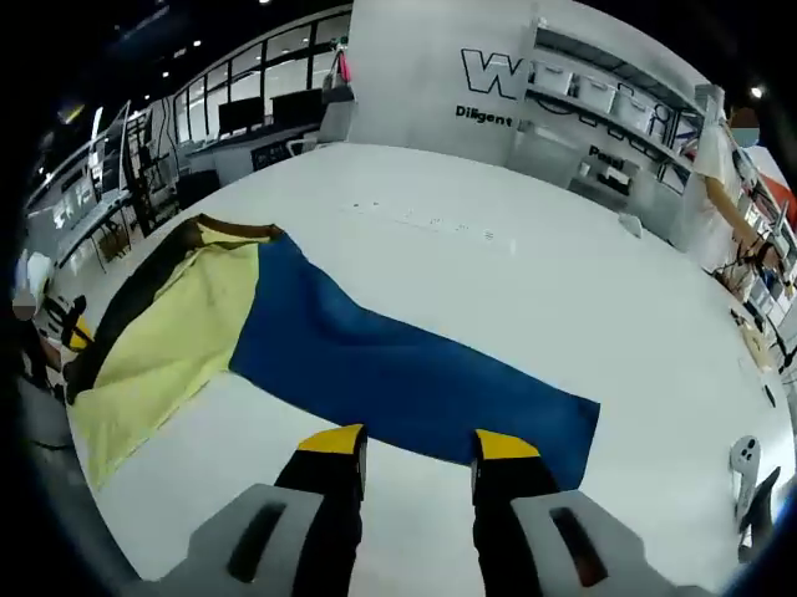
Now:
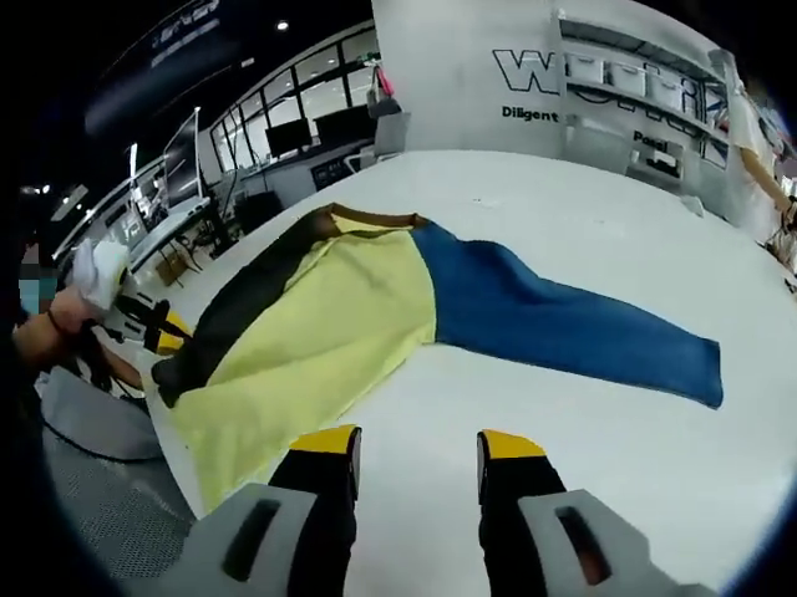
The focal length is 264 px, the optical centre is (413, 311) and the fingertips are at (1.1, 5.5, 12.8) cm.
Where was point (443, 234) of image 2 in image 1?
[291, 248]
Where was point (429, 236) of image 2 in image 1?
[276, 250]
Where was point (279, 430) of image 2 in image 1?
[127, 432]
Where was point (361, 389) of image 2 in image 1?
[172, 407]
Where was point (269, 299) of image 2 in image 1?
[139, 309]
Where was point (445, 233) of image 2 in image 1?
[293, 246]
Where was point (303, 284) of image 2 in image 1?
[166, 295]
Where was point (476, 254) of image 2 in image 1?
[301, 275]
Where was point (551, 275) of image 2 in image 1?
[382, 305]
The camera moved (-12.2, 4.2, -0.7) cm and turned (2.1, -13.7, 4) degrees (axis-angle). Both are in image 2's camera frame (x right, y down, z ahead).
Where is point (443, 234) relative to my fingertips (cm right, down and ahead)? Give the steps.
Same point in image 1: (291, 248)
Lens distortion: too large to triangulate
Depth by eye ≈ 33.5 cm
Right of the camera ≈ 4.0 cm
Down from the camera ≈ -10.1 cm
Offset = (right, down, depth) - fingertips = (4.0, -10.1, 33.5) - (1.1, 5.5, 12.8) = (2.9, -15.6, 20.7) cm
If I closed now, would that point be between the fingertips? no
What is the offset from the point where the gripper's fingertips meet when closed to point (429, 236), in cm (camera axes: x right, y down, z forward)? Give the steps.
Same point in image 1: (276, 250)
Lens distortion: too large to triangulate
Depth by eye ≈ 33.1 cm
Right of the camera ≈ 2.0 cm
Down from the camera ≈ -9.6 cm
Offset = (right, down, depth) - fingertips = (2.0, -9.6, 33.1) - (1.1, 5.5, 12.8) = (0.9, -15.1, 20.3) cm
If I closed now, would that point be between the fingertips? no
